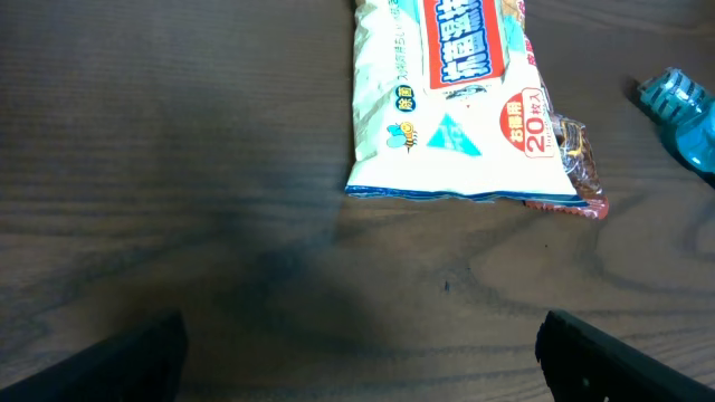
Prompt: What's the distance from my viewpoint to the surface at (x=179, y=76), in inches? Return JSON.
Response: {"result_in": 7.8}

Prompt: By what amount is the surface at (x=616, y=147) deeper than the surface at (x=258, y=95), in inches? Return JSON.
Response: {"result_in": 2.9}

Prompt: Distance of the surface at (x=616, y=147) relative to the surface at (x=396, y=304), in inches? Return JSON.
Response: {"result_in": 9.0}

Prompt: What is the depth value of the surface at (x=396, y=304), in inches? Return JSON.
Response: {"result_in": 7.1}

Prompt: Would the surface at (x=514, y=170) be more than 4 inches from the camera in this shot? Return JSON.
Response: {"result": true}

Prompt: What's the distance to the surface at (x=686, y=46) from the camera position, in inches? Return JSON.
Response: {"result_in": 15.2}

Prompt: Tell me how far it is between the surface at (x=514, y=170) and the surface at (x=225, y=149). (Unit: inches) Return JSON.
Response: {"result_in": 6.0}

